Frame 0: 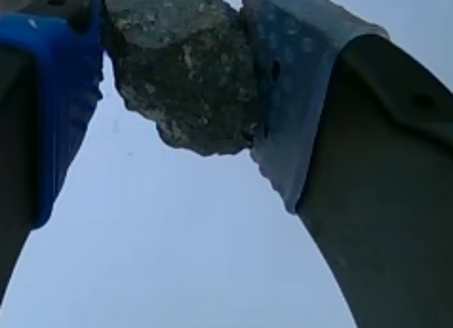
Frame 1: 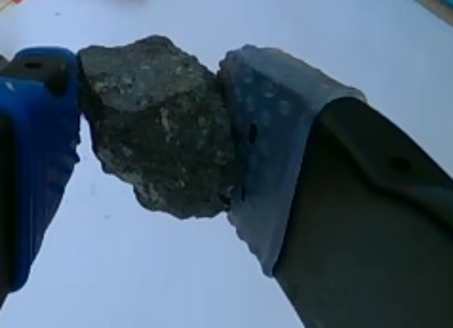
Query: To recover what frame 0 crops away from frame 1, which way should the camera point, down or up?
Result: up
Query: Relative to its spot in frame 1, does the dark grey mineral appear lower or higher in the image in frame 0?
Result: higher
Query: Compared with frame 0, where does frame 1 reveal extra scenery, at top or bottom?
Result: top
